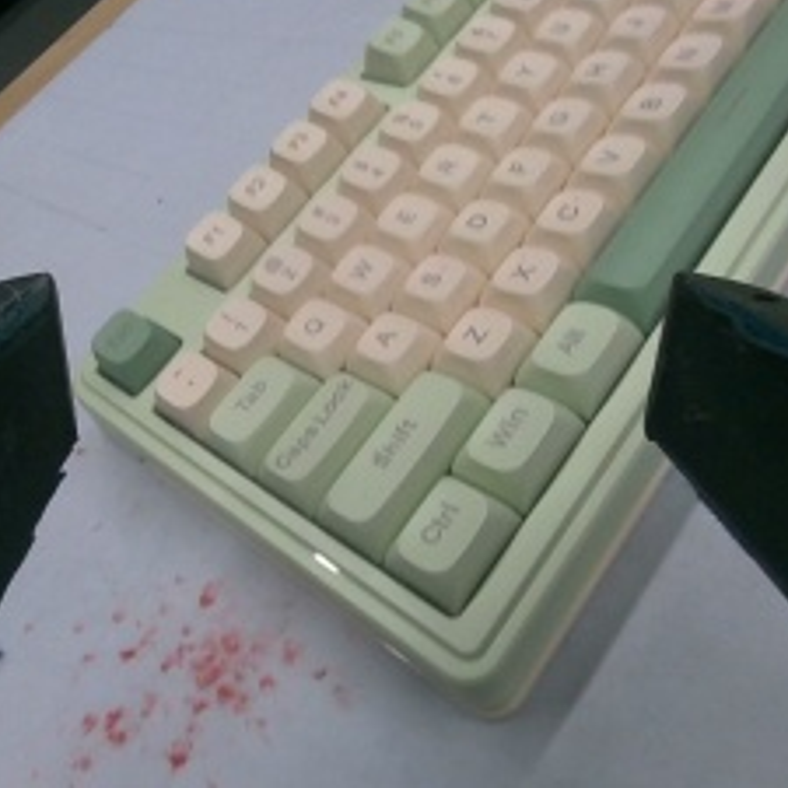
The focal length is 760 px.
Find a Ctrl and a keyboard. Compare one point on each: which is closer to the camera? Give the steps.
Ctrl: pixel (450, 548), depth ≈ 14.0 cm
Keyboard: pixel (586, 131), depth ≈ 18.8 cm
Compare the depths: 14.0 < 18.8
Closer: Ctrl
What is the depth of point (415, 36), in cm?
22.9
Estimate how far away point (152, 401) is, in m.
0.196
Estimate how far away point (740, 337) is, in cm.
8.5
